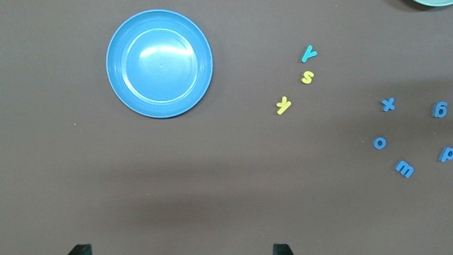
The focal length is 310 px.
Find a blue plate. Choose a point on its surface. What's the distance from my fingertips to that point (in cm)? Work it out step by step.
Where the fingertips would meet: at (183, 250), depth: about 16.4 cm
Blue plate: at (159, 58), depth: about 58.6 cm
Forward = object depth - fingertip depth = 58.6 - 16.4 = 42.2 cm
Right of the fingertips: about -7.4 cm
Down from the fingertips: about -20.9 cm
Total distance = sqrt(forward^2 + right^2 + down^2) = sqrt(42.2^2 + (-7.4)^2 + (-20.9)^2) = 47.7 cm
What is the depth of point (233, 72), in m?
0.60
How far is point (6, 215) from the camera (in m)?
0.63
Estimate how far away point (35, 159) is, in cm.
61.2
